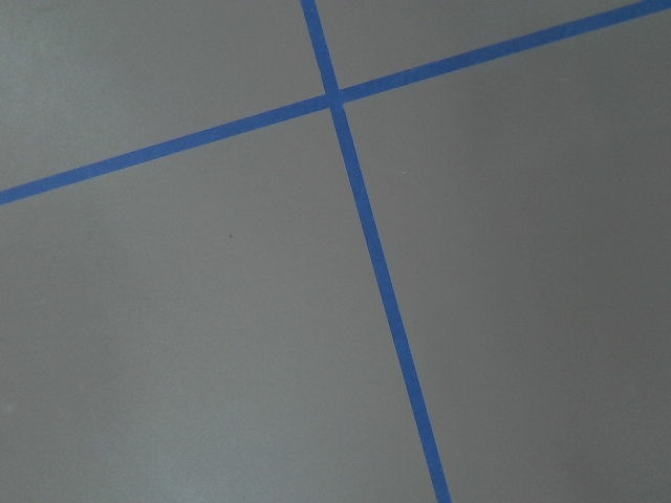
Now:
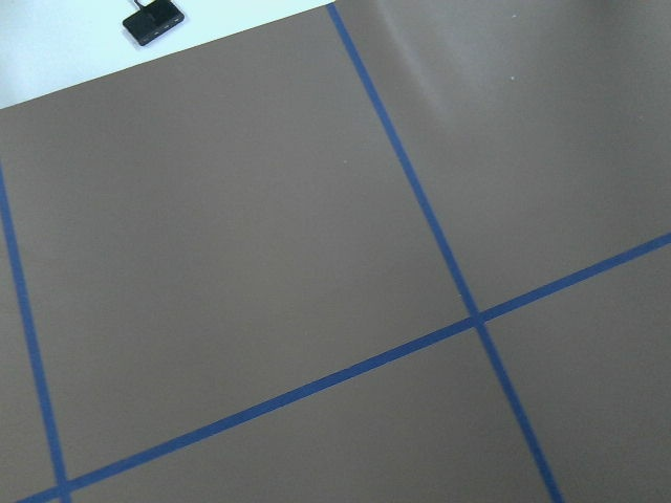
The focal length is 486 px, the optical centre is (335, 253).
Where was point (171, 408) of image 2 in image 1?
[459, 14]
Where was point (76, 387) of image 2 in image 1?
out of view
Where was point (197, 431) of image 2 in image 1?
[492, 46]
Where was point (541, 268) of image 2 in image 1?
out of view
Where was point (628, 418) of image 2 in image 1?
out of view
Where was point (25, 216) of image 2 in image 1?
out of view
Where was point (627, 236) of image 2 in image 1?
out of view
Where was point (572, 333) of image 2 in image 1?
out of view
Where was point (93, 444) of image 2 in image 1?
[359, 51]
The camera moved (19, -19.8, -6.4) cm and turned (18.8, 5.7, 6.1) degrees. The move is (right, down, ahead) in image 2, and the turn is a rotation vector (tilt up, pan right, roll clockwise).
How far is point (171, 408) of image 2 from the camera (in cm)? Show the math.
Same point in image 1: (459, 14)
Lens distortion: small
Corrected for the turn = (459, 14) rotated by (-18.8, -5.7, -6.1) degrees = (384, 184)
Disparity in y = 184 − 408 = -224 px
Pixels from centre = 184 − 253 = -69 px
Depth = (focal length × move down − pixels from centre × move ahead) ÷ disparity = (486 × (-19.8) − (-69) × (-6.4)) ÷ (-224) = (-9622.8 − 441.6) ÷ (-224) = -10064.4 ÷ (-224) = 44.9 cm
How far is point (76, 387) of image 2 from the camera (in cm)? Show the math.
Same point in image 1: out of view, so can't triangulate
Depth by eye ≈ 45.2 cm
